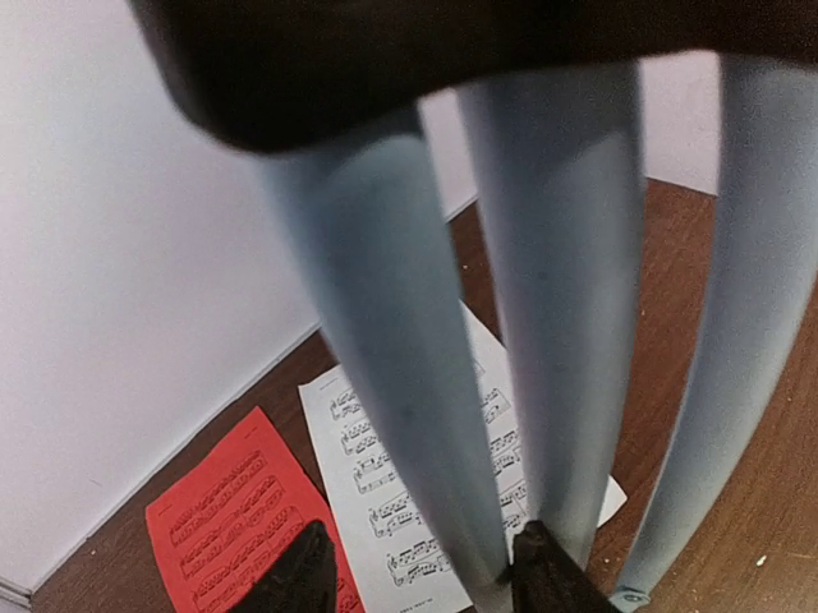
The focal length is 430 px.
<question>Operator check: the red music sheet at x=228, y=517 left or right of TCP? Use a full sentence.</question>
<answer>To line up with the red music sheet, the gripper must shift left.</answer>
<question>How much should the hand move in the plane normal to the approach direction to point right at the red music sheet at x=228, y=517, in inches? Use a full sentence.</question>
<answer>The sideways and vertical offset from the gripper's axis to the red music sheet at x=228, y=517 is 7.9 inches left and 10.2 inches down.</answer>
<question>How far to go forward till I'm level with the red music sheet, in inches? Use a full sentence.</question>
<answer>Along where the gripper points, the separation between its tips and the red music sheet is 7.8 inches.</answer>
